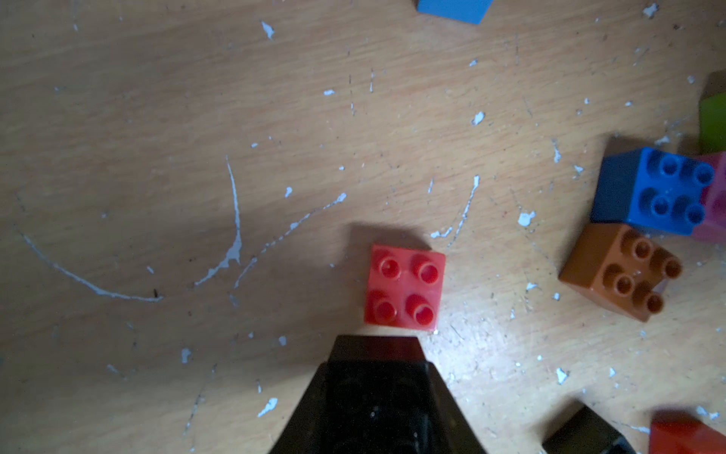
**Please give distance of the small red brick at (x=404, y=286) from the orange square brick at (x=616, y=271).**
3.7 inches

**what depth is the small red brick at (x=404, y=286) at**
4.2 inches

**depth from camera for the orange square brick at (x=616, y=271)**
4.4 inches

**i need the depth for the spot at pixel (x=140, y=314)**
4.7 inches

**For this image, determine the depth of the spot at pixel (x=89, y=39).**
4.4 inches

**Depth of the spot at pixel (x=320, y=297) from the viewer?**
4.9 inches

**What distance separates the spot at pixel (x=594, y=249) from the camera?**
4.7 inches

